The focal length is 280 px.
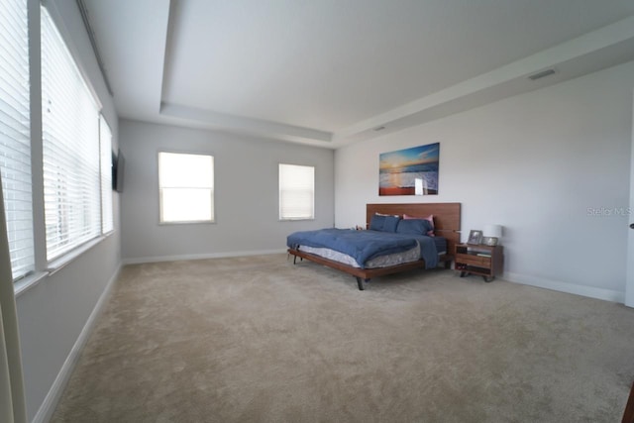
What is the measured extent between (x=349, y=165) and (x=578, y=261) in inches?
183

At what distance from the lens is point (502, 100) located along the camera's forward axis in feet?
13.3

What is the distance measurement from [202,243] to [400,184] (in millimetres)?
4229

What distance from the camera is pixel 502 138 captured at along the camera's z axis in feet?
13.4

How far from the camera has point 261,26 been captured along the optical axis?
2676 mm

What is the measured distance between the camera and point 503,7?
7.91 ft

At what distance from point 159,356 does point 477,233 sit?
4.33 meters

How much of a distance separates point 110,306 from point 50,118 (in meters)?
2.11

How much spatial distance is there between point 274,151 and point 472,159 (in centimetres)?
406

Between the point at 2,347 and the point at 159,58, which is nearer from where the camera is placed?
the point at 2,347

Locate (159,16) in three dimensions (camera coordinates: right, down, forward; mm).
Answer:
(-1313, -1632, 2320)

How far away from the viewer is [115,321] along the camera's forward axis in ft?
8.52

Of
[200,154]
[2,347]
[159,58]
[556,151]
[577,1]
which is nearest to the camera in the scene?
[2,347]

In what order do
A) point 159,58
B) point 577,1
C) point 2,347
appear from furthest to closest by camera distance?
point 159,58 > point 577,1 > point 2,347

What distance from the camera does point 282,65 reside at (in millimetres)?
3418

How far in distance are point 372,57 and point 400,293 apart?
9.34 ft

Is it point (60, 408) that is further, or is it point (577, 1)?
point (577, 1)

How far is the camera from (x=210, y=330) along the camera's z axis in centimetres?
244

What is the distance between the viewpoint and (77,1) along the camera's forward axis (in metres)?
2.15

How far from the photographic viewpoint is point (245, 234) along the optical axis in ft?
20.3

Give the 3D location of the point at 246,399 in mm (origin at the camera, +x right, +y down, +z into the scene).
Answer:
(-401, 1066, 1572)

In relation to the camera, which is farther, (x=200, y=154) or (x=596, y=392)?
(x=200, y=154)

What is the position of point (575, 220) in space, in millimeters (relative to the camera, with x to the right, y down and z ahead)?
(3177, 110, 3416)
